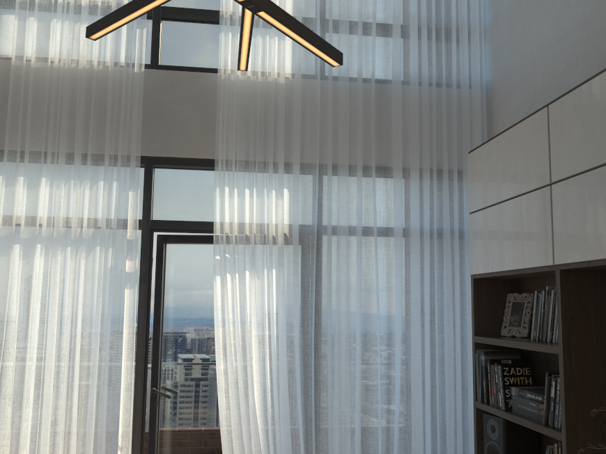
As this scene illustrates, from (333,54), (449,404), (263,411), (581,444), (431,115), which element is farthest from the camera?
(431,115)

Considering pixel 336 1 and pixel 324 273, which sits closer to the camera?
pixel 324 273

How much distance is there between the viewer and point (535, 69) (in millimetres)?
3825

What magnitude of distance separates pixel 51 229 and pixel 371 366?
7.35ft

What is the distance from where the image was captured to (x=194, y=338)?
4365 mm

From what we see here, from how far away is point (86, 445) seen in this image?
3.90 m

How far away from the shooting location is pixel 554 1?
3629 mm

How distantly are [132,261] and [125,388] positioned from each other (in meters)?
0.79

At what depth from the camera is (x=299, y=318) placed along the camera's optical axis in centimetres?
413

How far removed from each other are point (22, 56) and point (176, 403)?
8.31 feet

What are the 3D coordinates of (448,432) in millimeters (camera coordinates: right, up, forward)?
(968, -1360, 4086)

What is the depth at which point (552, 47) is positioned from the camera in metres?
3.64

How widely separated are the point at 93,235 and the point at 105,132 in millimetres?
698

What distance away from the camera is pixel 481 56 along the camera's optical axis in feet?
14.6

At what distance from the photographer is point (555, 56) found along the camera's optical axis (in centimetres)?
360

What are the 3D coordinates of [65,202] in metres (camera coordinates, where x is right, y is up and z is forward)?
(-1.53, 0.16, 4.00)

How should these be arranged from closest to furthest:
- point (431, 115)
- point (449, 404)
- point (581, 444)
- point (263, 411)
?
point (581, 444) → point (263, 411) → point (449, 404) → point (431, 115)

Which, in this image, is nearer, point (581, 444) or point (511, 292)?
point (581, 444)

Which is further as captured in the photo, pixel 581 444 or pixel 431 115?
pixel 431 115

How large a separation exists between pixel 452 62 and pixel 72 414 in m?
3.46

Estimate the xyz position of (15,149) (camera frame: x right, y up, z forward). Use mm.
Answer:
(-1823, 493, 3933)

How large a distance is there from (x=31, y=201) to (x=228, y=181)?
4.08ft

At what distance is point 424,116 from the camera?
4.34 metres
